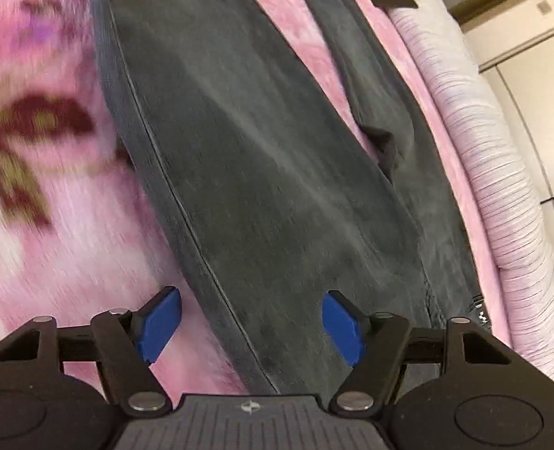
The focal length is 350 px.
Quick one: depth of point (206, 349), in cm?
That's 14.7 centimeters.

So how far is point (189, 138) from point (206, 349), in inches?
Best guess: 4.0 inches.

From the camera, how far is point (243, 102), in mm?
The camera is 211 millimeters from point (243, 102).

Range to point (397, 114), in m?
0.452 meters from the camera.

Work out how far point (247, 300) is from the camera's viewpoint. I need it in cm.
16.1 centimeters or so.

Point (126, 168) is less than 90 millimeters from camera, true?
No

